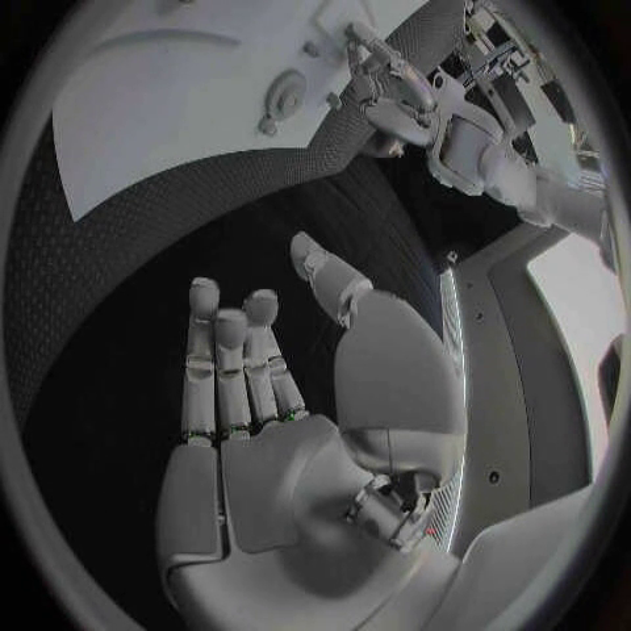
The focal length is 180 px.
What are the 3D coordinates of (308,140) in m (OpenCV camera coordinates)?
(-0.004, -0.290, 0.301)

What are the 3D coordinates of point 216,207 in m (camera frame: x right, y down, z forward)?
(-0.160, -0.146, 0.255)

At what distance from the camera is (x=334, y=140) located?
388 mm

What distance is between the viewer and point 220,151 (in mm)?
168

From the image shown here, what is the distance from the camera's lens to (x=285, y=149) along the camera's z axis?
0.914ft

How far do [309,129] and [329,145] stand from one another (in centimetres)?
15.8

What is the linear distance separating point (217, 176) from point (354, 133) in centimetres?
46.0

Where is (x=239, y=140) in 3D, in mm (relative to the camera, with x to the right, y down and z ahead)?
(-92, -182, 178)

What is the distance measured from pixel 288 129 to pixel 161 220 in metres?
0.224

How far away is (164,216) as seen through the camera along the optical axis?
6.61 inches

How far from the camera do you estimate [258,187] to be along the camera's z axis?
319 mm

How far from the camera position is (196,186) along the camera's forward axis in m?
0.181

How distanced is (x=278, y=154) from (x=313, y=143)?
4.56 inches

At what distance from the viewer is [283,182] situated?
39.0 centimetres

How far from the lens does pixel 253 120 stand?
0.542ft

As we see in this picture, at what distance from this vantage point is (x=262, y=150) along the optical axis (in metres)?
0.232

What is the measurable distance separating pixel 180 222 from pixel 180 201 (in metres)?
0.037
